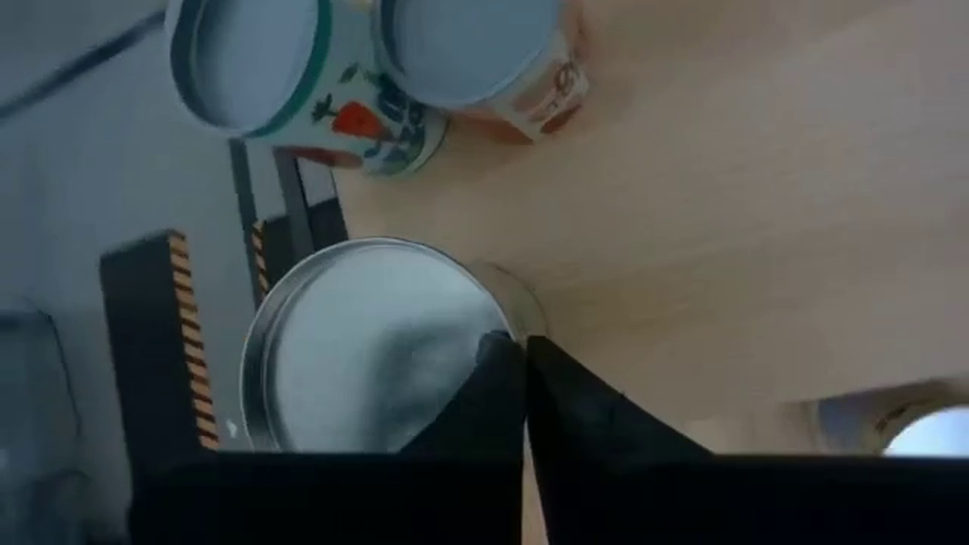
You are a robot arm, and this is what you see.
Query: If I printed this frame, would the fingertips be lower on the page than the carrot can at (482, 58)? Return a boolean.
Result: True
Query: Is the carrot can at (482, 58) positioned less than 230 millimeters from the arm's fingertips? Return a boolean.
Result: True
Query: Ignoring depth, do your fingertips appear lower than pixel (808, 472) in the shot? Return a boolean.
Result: False
